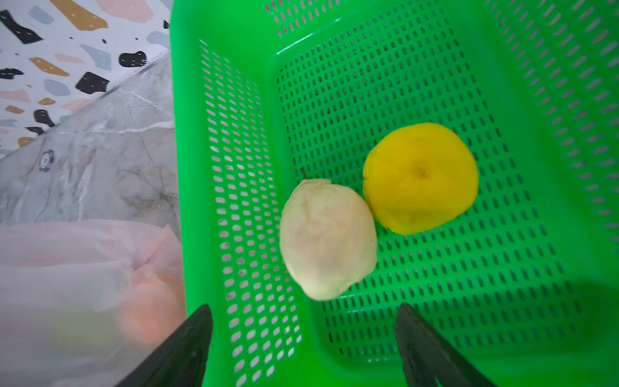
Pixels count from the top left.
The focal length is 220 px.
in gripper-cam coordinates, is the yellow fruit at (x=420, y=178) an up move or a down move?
Up.

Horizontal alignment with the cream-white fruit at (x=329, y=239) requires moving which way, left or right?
Right.

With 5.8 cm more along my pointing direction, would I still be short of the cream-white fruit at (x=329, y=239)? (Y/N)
N.

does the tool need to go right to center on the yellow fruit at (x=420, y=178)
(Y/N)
Y.

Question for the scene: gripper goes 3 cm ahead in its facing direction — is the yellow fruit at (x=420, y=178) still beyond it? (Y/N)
Y.

